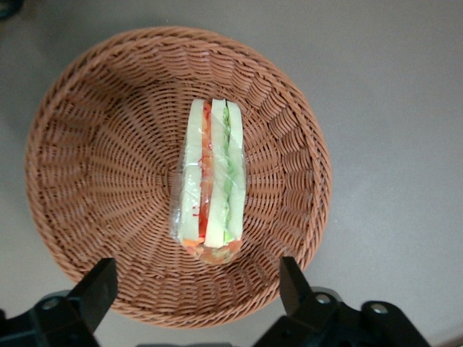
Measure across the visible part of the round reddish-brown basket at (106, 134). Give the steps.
Actual size ≈ 28.7 cm
Edge pixels: (52, 86), (305, 266)
Size in the image = √((305 − 52)² + (266 − 86)²) = 310 px
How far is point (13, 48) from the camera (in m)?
0.304
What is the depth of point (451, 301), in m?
0.332
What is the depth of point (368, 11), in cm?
28.0
